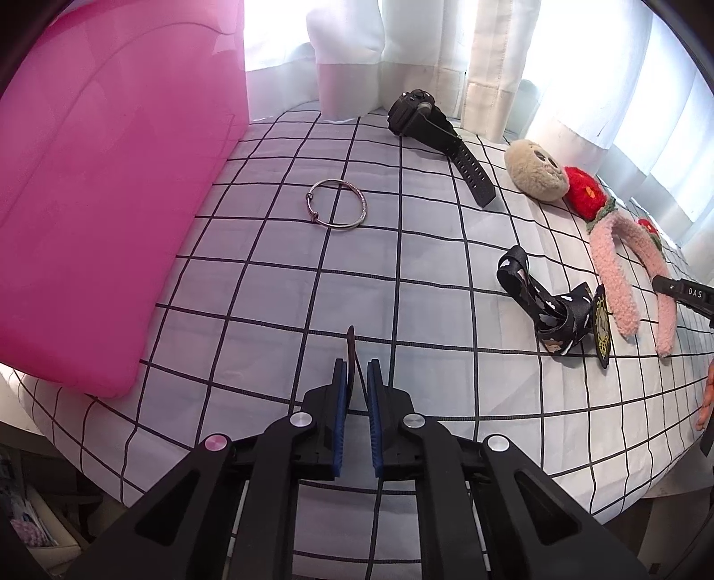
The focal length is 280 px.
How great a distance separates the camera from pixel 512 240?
0.182 m

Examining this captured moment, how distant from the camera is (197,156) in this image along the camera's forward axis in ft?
0.522

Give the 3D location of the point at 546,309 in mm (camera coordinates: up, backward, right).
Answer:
(-6, -132, 110)

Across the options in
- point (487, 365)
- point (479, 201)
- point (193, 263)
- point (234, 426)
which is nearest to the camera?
point (234, 426)

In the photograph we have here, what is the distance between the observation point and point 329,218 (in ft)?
0.600

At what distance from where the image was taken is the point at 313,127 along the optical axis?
0.249 metres

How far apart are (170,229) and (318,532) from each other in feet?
0.644

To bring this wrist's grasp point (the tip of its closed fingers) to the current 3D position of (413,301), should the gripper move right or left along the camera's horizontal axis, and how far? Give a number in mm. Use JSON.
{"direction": "right", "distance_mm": 32}

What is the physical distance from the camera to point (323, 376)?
13.2cm

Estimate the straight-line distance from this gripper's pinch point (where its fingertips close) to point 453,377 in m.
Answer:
0.051

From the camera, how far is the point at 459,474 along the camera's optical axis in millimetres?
53

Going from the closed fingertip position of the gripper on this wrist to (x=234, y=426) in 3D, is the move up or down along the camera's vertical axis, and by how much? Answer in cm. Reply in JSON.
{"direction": "down", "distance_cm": 2.9}

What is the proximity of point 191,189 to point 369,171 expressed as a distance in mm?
143

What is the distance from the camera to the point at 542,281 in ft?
0.539

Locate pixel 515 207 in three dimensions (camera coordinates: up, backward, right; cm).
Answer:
(8.0, -20.2, 13.8)

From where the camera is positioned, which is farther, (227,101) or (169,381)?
(227,101)

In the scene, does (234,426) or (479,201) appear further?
(479,201)

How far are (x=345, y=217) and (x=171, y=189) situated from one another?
0.402ft

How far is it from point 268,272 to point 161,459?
130 mm

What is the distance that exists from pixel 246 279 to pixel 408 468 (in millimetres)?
137

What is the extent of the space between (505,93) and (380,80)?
142 mm

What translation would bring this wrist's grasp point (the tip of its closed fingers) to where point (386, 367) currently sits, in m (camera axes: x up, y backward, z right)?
(0.000, -0.006, 0.015)

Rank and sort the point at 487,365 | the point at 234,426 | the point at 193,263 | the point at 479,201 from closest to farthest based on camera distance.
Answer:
the point at 234,426
the point at 487,365
the point at 193,263
the point at 479,201

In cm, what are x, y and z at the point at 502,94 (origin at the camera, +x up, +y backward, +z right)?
(21.7, -20.1, 15.5)

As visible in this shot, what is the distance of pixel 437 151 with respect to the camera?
9.24 inches

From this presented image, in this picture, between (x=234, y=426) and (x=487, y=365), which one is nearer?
(x=234, y=426)

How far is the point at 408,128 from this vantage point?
0.203 m
